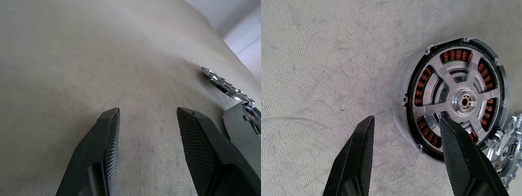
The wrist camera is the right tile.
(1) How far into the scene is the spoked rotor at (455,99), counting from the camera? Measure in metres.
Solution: 0.110
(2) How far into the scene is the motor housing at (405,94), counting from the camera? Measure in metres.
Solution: 0.106
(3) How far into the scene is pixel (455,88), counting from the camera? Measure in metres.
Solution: 0.110
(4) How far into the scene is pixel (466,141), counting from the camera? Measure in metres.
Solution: 0.074
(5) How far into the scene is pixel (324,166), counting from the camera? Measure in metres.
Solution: 0.120
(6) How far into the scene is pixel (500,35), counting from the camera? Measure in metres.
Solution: 0.165
